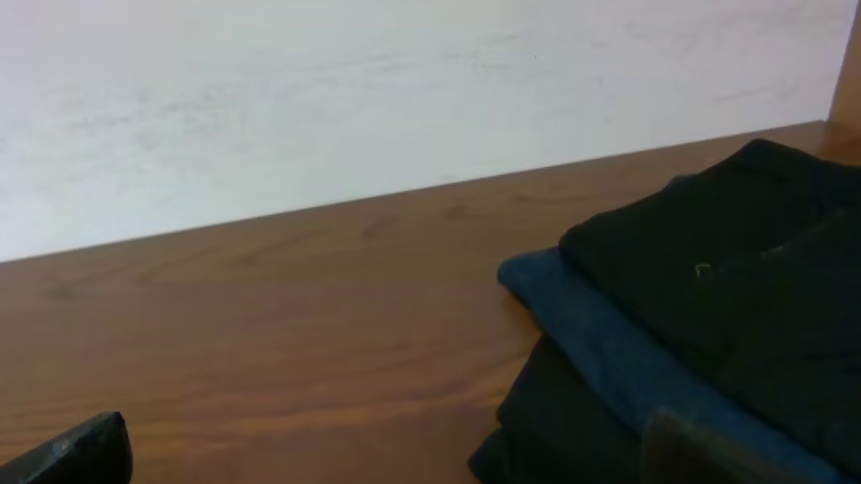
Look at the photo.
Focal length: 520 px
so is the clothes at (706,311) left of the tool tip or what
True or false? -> false
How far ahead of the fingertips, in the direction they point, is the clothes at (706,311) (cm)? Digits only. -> 19.0
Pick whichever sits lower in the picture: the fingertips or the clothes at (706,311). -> the fingertips
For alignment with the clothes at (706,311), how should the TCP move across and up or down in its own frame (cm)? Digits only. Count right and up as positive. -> (18.8, -7.9)
